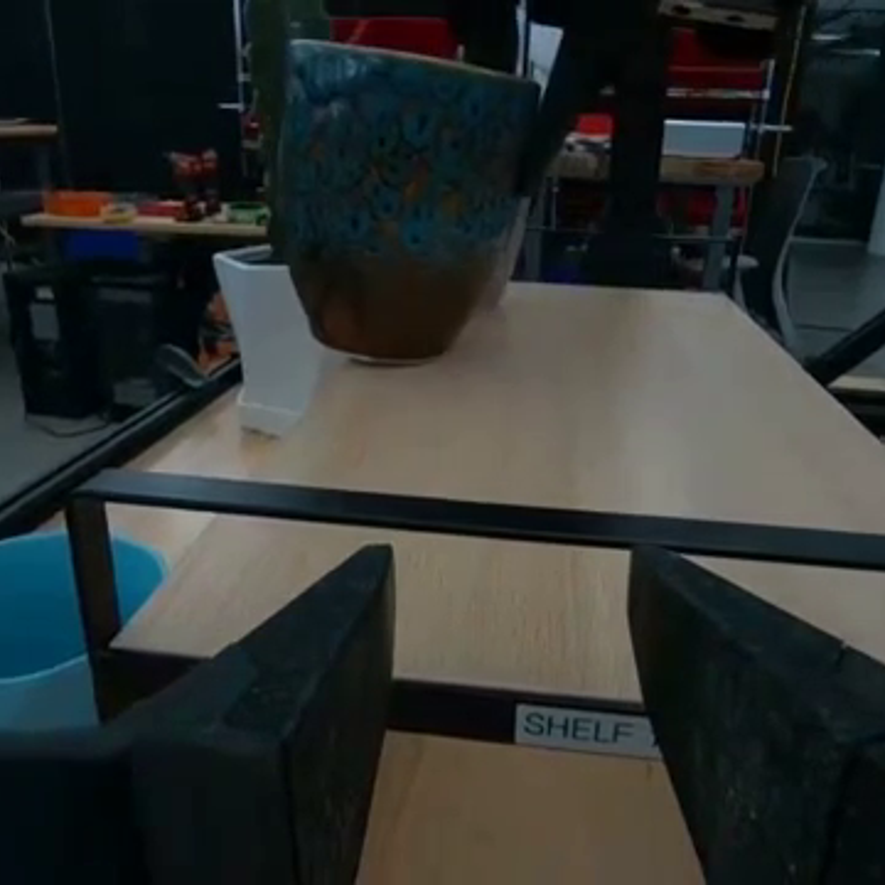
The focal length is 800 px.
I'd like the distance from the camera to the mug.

0.292 m

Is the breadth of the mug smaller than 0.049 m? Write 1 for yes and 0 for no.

0

